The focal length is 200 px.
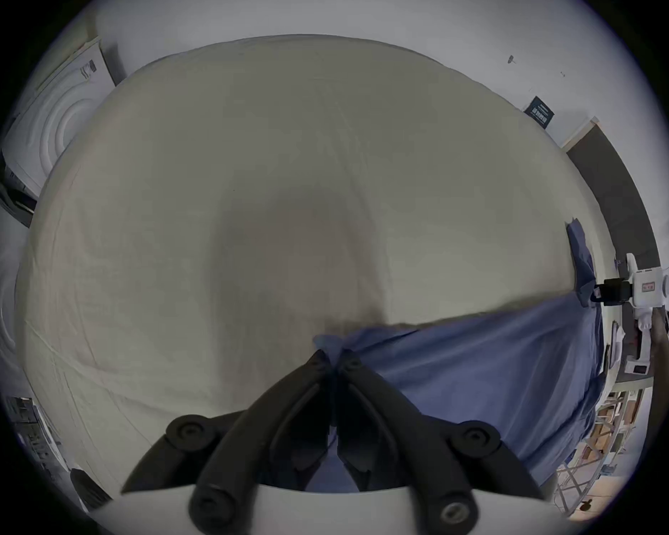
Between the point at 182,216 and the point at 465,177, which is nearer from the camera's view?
the point at 182,216

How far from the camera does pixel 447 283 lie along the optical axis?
5.38 inches

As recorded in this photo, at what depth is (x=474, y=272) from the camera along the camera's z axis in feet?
0.467

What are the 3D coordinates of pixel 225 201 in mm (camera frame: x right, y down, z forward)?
(-83, -50, 135)

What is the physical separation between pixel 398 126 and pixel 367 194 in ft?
0.381

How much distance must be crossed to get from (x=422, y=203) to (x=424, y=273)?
0.061 meters

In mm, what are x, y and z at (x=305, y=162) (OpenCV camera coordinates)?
(-24, -86, 151)

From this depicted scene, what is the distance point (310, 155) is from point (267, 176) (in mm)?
41

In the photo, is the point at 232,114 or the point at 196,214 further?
the point at 232,114

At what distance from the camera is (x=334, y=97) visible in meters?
0.190

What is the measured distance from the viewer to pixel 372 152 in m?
0.164

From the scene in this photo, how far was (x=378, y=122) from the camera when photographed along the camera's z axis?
0.181m

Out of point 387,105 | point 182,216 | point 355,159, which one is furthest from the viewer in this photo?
point 387,105

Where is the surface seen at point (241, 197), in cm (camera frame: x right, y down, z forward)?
(-7.0, -5.3, 13.7)

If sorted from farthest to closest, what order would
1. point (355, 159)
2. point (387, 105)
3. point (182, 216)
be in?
point (387, 105) → point (355, 159) → point (182, 216)

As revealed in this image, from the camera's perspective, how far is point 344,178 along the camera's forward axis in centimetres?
15.1

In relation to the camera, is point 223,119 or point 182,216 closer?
point 182,216

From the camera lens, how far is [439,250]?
14.3 centimetres

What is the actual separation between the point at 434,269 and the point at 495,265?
74 millimetres

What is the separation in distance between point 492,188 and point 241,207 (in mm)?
263

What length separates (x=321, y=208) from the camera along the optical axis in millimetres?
141

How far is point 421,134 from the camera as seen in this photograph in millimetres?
186

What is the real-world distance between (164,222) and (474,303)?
26.2cm
